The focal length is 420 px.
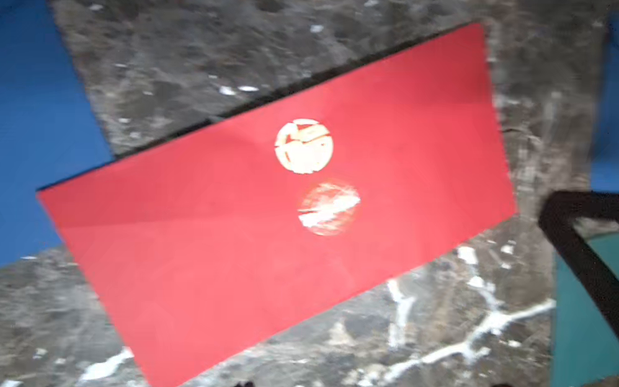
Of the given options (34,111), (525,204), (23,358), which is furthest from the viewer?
(525,204)

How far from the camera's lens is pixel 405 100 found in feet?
0.696

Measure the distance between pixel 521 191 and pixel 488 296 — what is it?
2.60 inches

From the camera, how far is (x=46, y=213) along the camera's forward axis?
197 millimetres

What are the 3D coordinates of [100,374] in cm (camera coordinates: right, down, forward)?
(-9.9, 8.1, 22.2)

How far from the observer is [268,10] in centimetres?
19.1

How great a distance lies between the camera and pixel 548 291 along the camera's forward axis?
266mm

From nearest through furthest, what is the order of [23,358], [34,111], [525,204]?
[34,111]
[23,358]
[525,204]

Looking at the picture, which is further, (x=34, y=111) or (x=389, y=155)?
(x=389, y=155)

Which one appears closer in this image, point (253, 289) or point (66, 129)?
point (66, 129)

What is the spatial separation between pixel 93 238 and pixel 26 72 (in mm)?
70

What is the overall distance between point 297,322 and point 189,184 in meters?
0.091

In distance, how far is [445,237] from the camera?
239 millimetres

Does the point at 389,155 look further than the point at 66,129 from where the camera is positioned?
Yes

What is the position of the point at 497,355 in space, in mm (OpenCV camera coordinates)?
(126, 101, 271)

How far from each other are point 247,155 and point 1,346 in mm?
134

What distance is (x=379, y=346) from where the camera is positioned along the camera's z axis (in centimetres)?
25.0

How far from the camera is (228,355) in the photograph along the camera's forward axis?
0.763ft

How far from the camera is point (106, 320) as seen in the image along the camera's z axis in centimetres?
21.6

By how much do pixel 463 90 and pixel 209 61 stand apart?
0.131 metres

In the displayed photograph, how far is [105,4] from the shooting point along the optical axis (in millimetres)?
180

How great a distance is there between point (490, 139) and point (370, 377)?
0.150 metres

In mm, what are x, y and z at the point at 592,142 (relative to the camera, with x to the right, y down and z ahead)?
(180, -30, 242)
